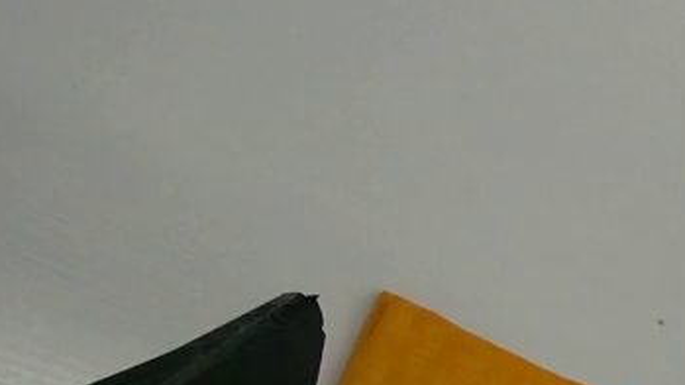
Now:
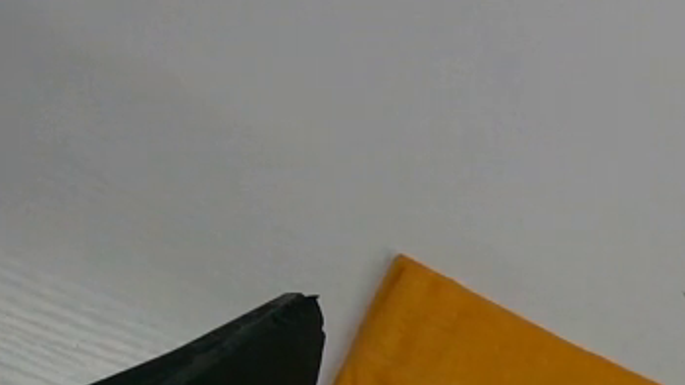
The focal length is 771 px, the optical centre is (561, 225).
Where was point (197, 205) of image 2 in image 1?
[186, 249]
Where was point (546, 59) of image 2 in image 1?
[517, 102]
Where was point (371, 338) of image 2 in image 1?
[359, 372]
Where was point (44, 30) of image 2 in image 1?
[37, 86]
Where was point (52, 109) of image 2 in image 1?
[45, 160]
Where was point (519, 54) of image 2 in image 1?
[491, 97]
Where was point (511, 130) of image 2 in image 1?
[486, 170]
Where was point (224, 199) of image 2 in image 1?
[213, 242]
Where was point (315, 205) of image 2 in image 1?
[300, 246]
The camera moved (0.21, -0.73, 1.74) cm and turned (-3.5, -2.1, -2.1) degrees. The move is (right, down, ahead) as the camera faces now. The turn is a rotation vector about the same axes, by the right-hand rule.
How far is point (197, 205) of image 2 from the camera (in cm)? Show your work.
Match in image 1: (186, 249)
Lens distortion: small
Corrected for the turn = (186, 249) rotated by (3.5, 2.1, 2.1) degrees = (220, 189)
Disparity in x = 220 − 197 = 23 px
Pixels from centre = 220 − 561 = -341 px
Depth = (focal length × move right − pixels from centre × move ahead) ÷ disparity = (771 × 0.21 − (-341) × 1.74) ÷ 23 = (161.91 − (-593.34)) ÷ 23 = 755.25 ÷ 23 = 32.8 cm
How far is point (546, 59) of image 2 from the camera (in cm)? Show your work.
Match in image 1: (517, 102)
Lens distortion: small
Corrected for the turn = (517, 102) rotated by (3.5, 2.1, 2.1) degrees = (550, 52)
Disparity in y = 52 − 59 = -7 px, too small to triangulate
Depth ≈ 43.9 cm
